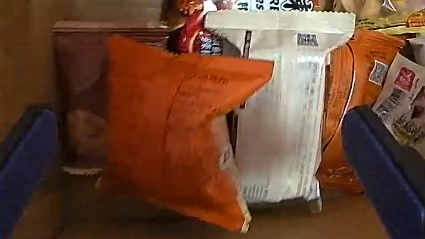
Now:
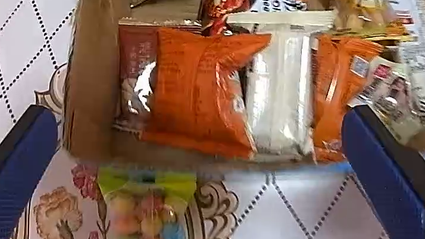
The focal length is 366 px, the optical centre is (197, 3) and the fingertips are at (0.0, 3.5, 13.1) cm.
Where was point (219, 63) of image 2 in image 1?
[195, 98]
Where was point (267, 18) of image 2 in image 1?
[263, 20]
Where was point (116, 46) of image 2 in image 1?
[50, 64]
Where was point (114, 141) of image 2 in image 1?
[64, 196]
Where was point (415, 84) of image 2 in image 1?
out of view
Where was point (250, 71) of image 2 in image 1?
[241, 107]
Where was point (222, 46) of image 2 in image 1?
[198, 72]
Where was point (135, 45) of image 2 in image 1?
[77, 61]
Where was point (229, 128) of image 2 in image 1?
[213, 195]
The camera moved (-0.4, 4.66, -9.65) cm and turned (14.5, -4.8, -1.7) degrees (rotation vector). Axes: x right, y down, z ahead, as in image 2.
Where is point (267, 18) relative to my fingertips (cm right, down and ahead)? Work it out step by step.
Match in image 1: (263, 20)
Lens distortion: small
With the camera's turn undone = (263, 20) rotated by (-14.5, 4.8, 1.7) degrees = (297, 120)
Disparity in y = 120 − 18 = 102 px
Pixels from centre = 120 − 3 = 117 px
Depth = (focal length × move down − pixels from centre × move ahead) ÷ disparity = (366 × 4.66 − 117 × (-9.65)) ÷ 102 = (1705.56 − (-1129.05)) ÷ 102 = 2834.61 ÷ 102 = 27.8 cm
Right of the camera = (x − centre x) × depth ÷ focal length = (267 − 197) × 27.8 ÷ 366 = 5.3 cm
Down from the camera = (y − centre y) × depth ÷ focal length = (18 − 3) × 27.8 ÷ 366 = 1.1 cm
From the fingertips = (right, down, depth) − fingertips = (5.3, 1.1, 27.8) − (0.0, 3.5, 13.1) = (5.3, -2.4, 14.7) cm
Between the fingers? no
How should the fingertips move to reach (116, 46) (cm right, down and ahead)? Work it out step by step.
Match in image 1: (50, 64)
Lens distortion: significant, but it mostly cancels in the depth
With the camera's turn undone = (50, 64) rotated by (-14.5, 4.8, 1.7) degrees = (72, 158)
Disparity in y = 158 − 46 = 112 px
Pixels from centre = 158 − 3 = 155 px
Depth = (focal length × move down − pixels from centre × move ahead) ÷ disparity = (366 × 4.66 − 155 × (-9.65)) ÷ 112 = (1705.56 − (-1495.75)) ÷ 112 = 3201.31 ÷ 112 = 28.6 cm
Right of the camera ≈ -6.5 cm
Down from the camera ≈ 3.5 cm
From the fingertips = (right, down, depth) − fingertips = (-6.5, 3.5, 28.6) − (0.0, 3.5, 13.1) = (-6.5, 0.0, 15.5) cm
Between the fingers? no
